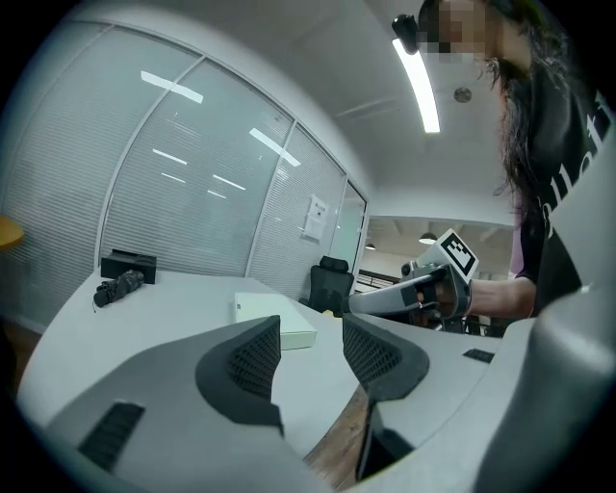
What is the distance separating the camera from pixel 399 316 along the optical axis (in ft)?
0.48

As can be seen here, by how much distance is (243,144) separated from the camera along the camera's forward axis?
94.5 centimetres

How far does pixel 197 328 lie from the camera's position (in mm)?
327

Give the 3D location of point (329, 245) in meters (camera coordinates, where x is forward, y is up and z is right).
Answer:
(1.897, 0.013, 0.281)

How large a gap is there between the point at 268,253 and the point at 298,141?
46.48 inches

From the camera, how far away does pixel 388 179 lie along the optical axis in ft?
8.21

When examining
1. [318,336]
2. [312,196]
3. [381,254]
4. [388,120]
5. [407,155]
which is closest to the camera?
[318,336]

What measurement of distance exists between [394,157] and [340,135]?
1504mm

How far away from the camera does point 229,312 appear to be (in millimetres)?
491

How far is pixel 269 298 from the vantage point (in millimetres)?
598

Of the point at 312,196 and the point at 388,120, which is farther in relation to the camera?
the point at 388,120

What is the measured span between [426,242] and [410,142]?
2331mm

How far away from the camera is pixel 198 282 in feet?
2.18

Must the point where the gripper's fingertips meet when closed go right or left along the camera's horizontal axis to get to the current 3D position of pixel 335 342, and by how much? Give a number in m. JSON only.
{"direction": "right", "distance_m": 0.093}

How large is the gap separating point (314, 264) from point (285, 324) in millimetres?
1318

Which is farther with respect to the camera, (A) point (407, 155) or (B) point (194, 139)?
(A) point (407, 155)

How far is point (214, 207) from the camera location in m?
0.89

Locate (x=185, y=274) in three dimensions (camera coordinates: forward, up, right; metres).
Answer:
(0.686, -0.167, -0.711)

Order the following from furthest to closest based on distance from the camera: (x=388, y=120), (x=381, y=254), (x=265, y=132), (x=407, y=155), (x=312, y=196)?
(x=381, y=254) → (x=407, y=155) → (x=388, y=120) → (x=312, y=196) → (x=265, y=132)

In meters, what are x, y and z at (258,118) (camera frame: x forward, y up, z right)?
(0.969, 1.086, -0.425)

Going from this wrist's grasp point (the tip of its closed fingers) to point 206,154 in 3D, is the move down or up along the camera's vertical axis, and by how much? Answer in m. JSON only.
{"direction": "up", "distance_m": 0.679}

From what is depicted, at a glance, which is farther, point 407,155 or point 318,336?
point 407,155

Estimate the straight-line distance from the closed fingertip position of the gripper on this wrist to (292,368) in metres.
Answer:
0.33

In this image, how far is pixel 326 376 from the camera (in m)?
0.29

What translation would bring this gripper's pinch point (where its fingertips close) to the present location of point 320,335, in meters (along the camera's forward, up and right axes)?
(0.400, -0.294, 0.037)

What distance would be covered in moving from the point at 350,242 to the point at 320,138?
1613 millimetres

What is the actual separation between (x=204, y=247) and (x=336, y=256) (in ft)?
5.46
